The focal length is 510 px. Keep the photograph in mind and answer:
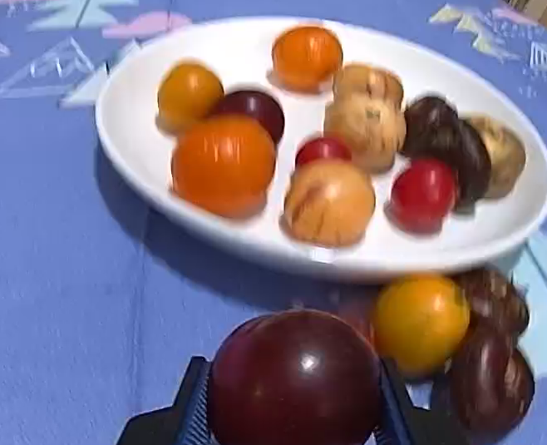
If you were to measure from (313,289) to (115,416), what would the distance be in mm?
100

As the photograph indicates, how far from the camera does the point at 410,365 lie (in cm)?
17.7

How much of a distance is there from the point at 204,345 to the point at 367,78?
18.2 centimetres

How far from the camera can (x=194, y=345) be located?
19.1 cm

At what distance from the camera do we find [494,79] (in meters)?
0.432

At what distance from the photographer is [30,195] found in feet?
0.802

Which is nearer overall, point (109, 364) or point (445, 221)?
point (109, 364)

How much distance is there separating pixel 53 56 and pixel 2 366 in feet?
0.917

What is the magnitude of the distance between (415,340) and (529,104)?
326 mm

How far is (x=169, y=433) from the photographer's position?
3.29 inches

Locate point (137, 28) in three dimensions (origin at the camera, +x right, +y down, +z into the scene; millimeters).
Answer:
(-118, -169, 412)

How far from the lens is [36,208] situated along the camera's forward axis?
0.783 ft

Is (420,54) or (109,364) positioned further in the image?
(420,54)

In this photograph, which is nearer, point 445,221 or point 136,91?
point 445,221

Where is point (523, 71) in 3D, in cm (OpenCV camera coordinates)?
(25.3, -15.6, 46.3)

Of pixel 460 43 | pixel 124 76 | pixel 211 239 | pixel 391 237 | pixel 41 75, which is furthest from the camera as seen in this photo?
pixel 460 43

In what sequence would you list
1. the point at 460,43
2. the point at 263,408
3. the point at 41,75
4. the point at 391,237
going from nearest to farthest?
the point at 263,408 → the point at 391,237 → the point at 41,75 → the point at 460,43

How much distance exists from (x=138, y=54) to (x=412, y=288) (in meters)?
0.217

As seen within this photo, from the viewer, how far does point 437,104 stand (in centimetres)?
27.7

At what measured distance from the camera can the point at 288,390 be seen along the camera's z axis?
95mm

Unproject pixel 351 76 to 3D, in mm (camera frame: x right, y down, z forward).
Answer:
(45, -86, 291)

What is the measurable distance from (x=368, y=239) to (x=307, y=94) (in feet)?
0.458

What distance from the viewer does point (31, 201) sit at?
0.241 m
